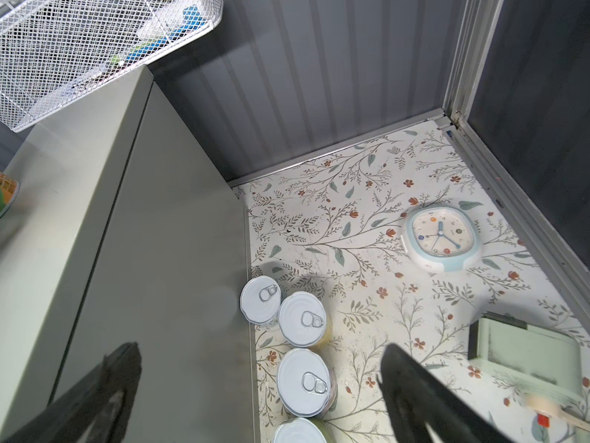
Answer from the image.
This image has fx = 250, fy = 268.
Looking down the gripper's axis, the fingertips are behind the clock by 10.4 in.
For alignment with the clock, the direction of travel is right.
